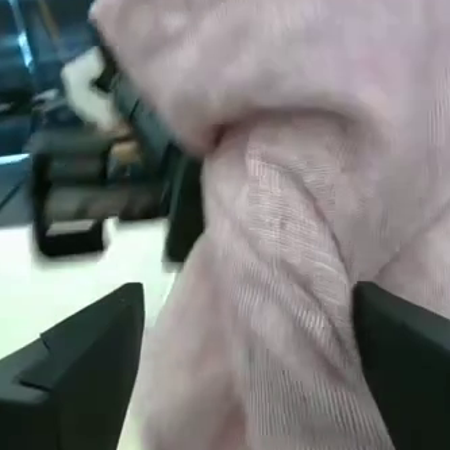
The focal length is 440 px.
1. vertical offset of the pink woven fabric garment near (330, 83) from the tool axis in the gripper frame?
5.2 cm up
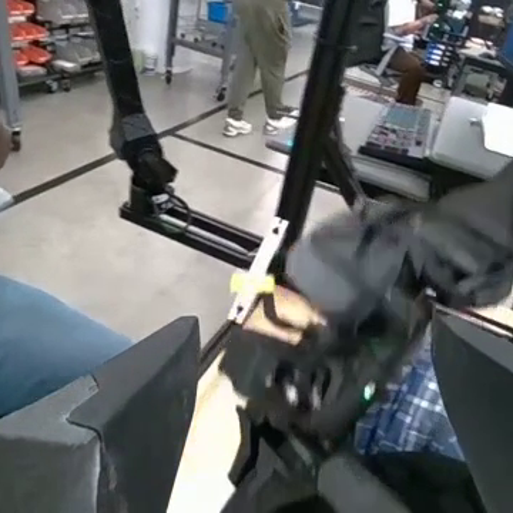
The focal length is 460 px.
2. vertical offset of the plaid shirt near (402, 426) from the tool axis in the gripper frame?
23.3 cm down
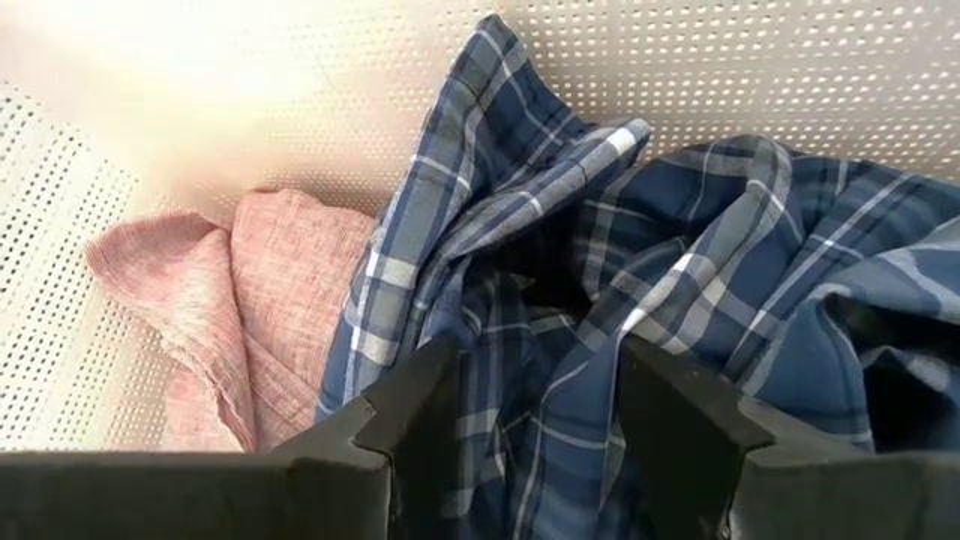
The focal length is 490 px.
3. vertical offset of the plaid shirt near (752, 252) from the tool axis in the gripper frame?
1.9 cm up
